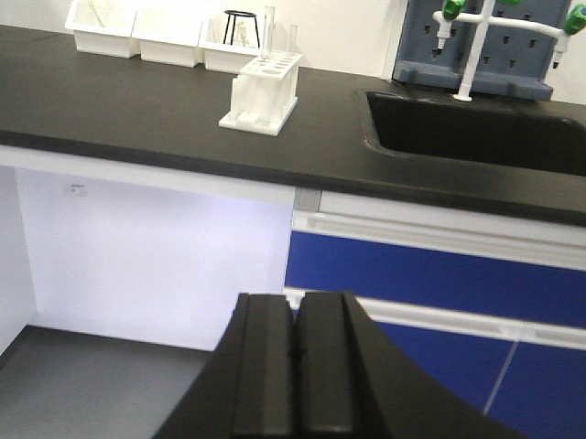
Comparing how far pixel (211, 276) and pixel (233, 97) are from the camera, the nearer is pixel (233, 97).
Pixel (480, 37) lies at roughly one hundred seven centimetres from the camera.
How much farther pixel (251, 146) is than pixel (247, 322) from the camera: fifty-eight centimetres.
The distance from pixel (409, 37) to pixel (233, 97) is sixty-six centimetres.
